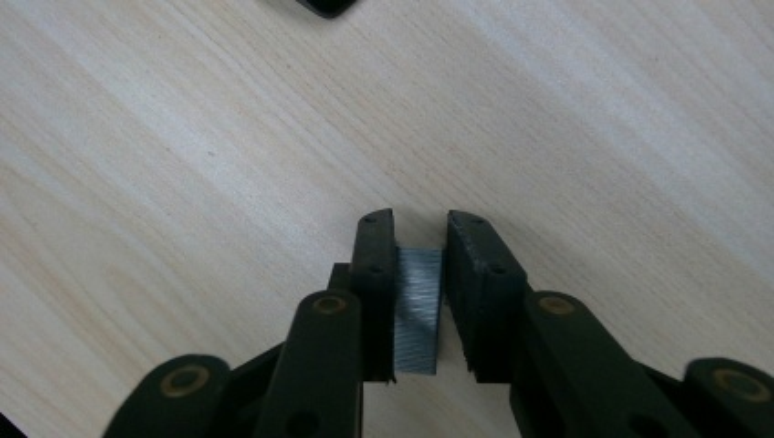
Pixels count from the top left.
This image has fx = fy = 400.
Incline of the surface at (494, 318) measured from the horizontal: 14 deg
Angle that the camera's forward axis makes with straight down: 9 deg
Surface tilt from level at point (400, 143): 0 deg
